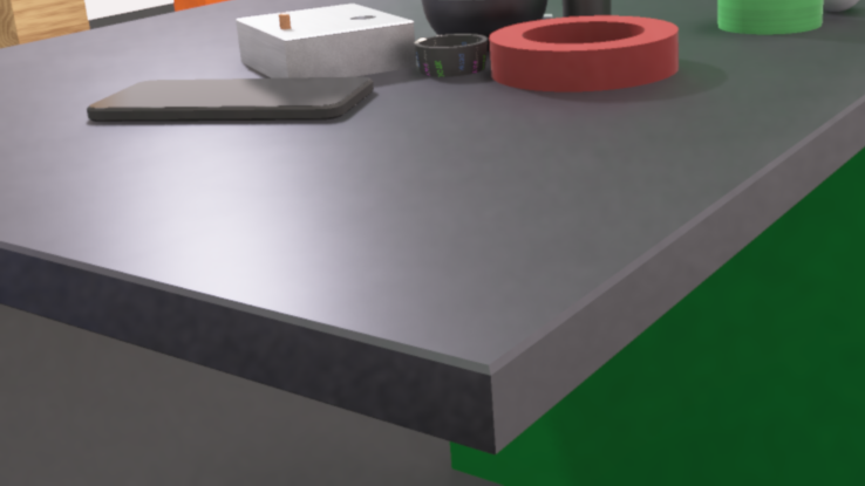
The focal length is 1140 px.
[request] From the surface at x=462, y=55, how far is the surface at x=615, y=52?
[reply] 10.8 centimeters
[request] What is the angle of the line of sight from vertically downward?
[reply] 70°
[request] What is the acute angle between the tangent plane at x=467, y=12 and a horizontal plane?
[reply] 83°
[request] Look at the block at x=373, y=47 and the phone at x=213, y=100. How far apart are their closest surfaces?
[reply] 0.8 centimeters
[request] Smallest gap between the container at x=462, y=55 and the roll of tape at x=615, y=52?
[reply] 0.5 centimeters
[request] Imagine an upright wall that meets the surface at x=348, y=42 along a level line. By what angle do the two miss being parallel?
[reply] 0°
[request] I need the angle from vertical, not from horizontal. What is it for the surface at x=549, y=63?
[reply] 0°
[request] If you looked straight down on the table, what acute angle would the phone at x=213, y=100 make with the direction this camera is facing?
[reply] 74°
